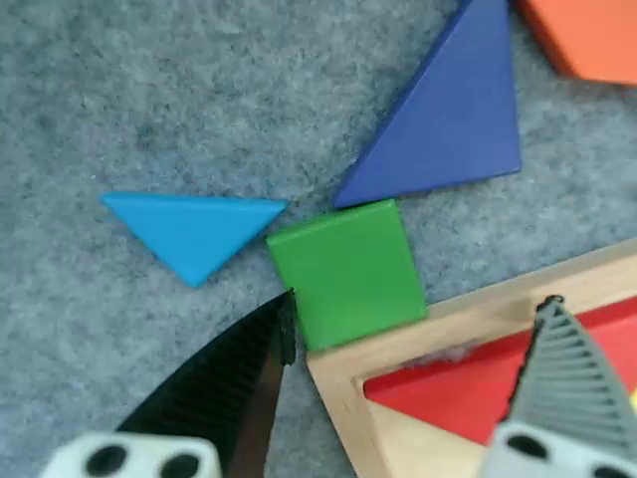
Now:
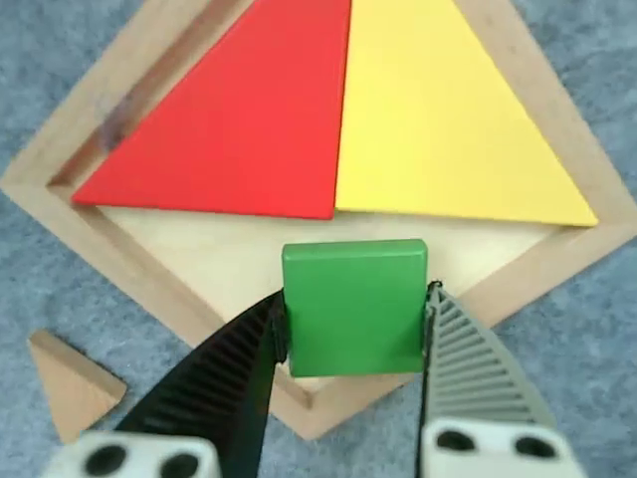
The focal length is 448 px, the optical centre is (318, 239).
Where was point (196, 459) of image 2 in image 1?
on the gripper
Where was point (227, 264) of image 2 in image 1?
[436, 464]
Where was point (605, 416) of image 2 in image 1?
out of view
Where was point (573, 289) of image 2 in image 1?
out of view
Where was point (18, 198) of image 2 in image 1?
[317, 375]
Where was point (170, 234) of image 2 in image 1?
[406, 428]
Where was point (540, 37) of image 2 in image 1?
out of view
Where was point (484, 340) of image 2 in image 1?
on the gripper
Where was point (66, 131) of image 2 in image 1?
[395, 344]
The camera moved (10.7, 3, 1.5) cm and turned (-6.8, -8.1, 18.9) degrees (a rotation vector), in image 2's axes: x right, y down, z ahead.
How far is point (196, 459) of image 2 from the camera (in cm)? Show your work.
Same point in image 1: it moves with the camera, so can't triangulate
Depth by eye ≈ 7.2 cm
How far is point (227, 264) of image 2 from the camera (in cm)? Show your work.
Same point in image 1: (436, 464)
Lens distortion: small
Corrected for the turn = (436, 464) rotated by (6.8, 8.1, -18.9) degrees = (559, 352)
Parallax in x = 559 - 227 = 332 px
Pixels from centre = 559 - 318 = 241 px
Depth = (focal length * move right - pixels from centre * move ahead) / parallax = (448 * 10.7 - 241 * 1.5) / 332 = (4793.6 - 361.5) / 332 = 4432.1 / 332 = 13.3 cm
